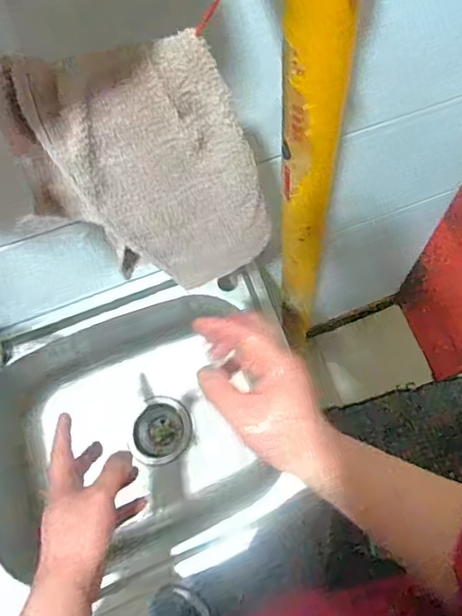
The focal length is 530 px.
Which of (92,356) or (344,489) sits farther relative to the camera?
(92,356)

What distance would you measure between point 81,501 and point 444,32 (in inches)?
28.53

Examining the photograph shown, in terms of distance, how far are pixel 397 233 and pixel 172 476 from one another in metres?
0.715

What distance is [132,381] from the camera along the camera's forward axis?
0.959 m

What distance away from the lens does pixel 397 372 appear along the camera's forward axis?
154.2cm

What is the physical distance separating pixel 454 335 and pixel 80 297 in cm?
121.4

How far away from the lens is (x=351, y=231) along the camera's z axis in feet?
4.138

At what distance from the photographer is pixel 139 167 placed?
1.087 ft

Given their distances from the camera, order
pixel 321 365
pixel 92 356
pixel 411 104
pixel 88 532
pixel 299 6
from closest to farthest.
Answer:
pixel 299 6 → pixel 88 532 → pixel 411 104 → pixel 92 356 → pixel 321 365

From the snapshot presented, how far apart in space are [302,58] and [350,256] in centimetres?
99.7

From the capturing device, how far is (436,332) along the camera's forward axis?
63.96 inches

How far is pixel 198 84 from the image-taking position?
289mm

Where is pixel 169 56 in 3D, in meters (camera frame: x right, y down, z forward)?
(-0.033, -0.136, 0.276)

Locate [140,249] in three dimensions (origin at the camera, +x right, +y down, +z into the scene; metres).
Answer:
(-0.072, -0.050, 0.439)

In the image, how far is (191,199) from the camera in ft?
1.239

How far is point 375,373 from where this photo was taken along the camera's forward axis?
1.568 m

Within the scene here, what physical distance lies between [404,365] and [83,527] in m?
1.220

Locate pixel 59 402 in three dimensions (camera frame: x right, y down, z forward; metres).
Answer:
(-0.270, 0.145, 0.919)

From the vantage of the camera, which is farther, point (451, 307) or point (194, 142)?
point (451, 307)

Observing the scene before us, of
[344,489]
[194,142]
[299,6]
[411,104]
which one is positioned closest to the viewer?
[299,6]

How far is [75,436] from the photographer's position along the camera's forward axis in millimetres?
914

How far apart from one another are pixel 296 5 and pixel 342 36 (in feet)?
0.118

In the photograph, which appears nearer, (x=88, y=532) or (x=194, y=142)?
(x=194, y=142)
